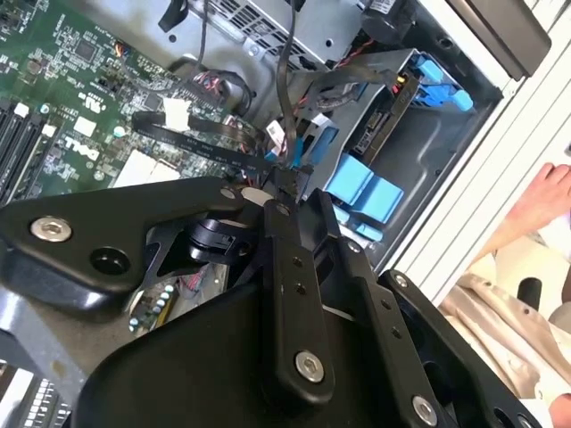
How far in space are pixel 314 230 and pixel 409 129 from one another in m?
0.19

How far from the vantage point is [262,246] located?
0.330 ft

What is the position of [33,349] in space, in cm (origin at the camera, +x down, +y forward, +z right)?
(2.5, 6.3, -4.6)

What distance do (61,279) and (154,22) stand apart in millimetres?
287

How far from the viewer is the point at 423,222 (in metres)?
0.24

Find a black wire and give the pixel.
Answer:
(281, 97)

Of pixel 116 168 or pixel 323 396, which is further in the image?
pixel 116 168

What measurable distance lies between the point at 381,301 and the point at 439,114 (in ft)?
0.73

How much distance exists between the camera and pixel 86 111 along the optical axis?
281 millimetres

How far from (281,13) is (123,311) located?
0.22 meters

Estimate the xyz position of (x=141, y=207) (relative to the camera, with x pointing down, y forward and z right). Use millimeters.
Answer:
(-1, 86, -35)

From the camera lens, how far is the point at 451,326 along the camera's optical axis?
4.06 inches

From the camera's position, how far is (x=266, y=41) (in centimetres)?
28.5

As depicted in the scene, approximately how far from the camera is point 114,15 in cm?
27.4

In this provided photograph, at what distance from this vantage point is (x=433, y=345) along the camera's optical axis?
0.10m

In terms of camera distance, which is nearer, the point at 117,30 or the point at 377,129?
the point at 377,129

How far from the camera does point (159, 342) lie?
0.06m

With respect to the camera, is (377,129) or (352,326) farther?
(377,129)
